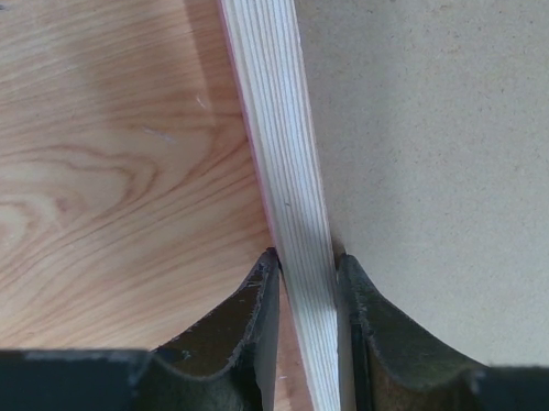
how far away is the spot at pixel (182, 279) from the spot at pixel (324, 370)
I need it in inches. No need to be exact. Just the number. 2
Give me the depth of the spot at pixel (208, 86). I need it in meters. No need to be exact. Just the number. 0.13
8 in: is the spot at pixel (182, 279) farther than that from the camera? no
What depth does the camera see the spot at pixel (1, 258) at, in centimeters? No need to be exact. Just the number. 14
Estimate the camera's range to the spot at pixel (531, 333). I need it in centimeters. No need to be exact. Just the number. 19
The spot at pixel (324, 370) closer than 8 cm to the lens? no
